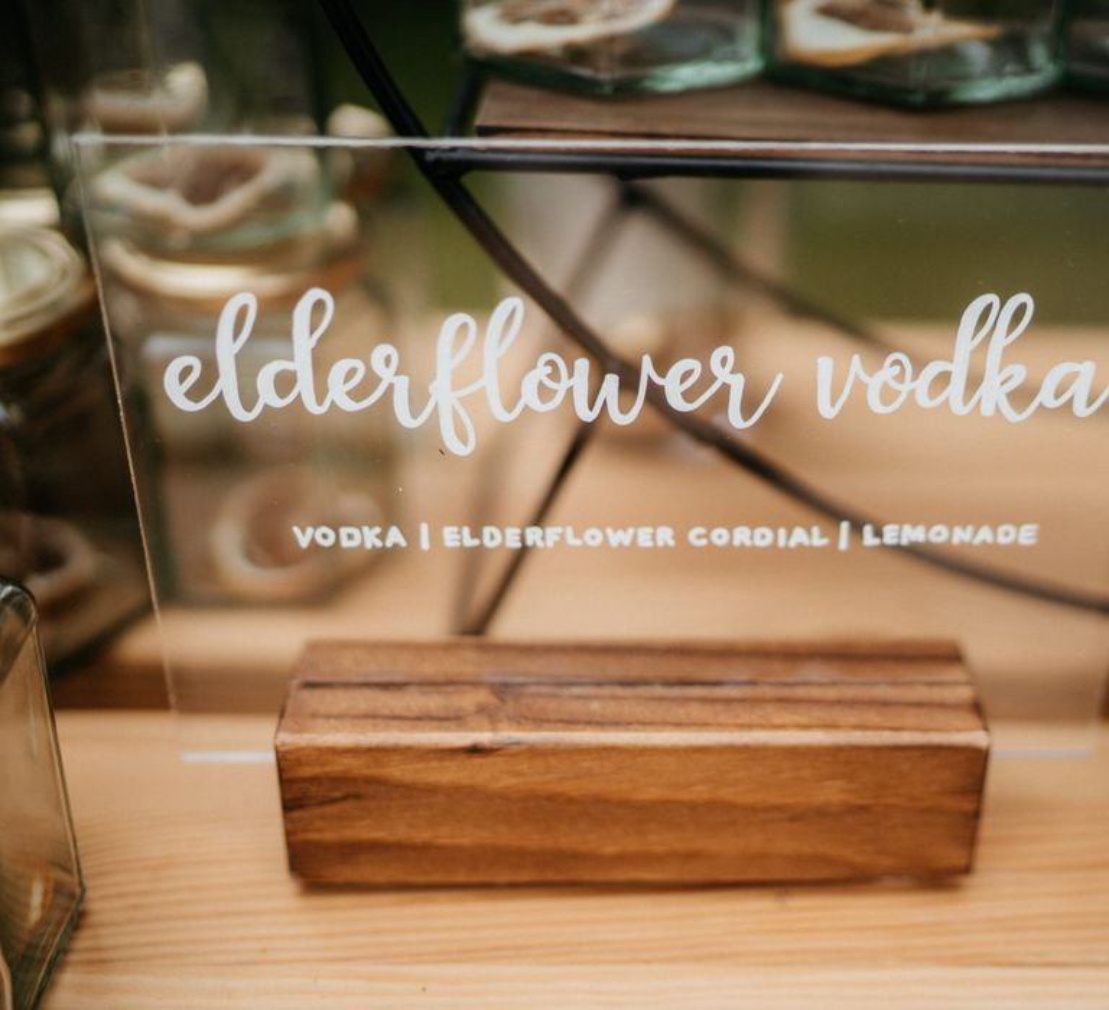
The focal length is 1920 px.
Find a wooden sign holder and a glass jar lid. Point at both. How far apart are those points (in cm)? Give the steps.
Wooden sign holder: pixel (628, 761), depth ≈ 38.3 cm
Glass jar lid: pixel (244, 267), depth ≈ 40.7 cm
Gap across the image ≈ 12.9 cm
Depth gap = 40.7 − 38.3 = 2.4 cm
Total distance = √(gap across the image² + depth gap²) = √(12.9² + 2.4²) = 13.1 cm
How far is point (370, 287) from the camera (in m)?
0.418
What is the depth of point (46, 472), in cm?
43.7
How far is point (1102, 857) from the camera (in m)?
0.409
